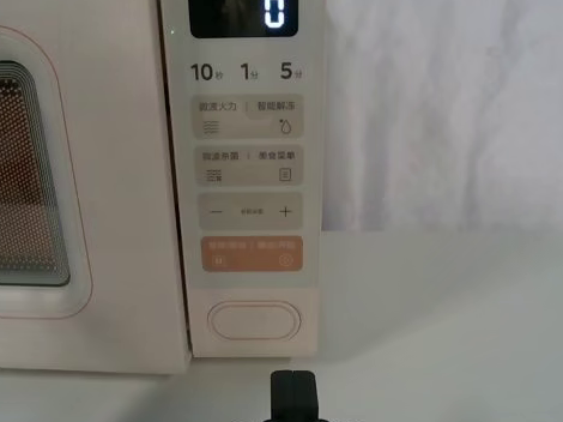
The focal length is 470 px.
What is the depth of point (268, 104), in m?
0.24
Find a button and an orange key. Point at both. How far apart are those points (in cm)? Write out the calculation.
Button: pixel (254, 320), depth: about 29.0 cm
Orange key: pixel (252, 253), depth: about 27.2 cm
Offset in the image plane: about 4.2 cm
Depth offset = 29.0 - 27.2 = 1.8 cm
Distance = sqrt(offset in the image plane^2 + depth offset^2) = sqrt(4.2^2 + 1.8^2) = 4.6 cm
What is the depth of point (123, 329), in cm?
29.5
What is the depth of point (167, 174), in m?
0.26
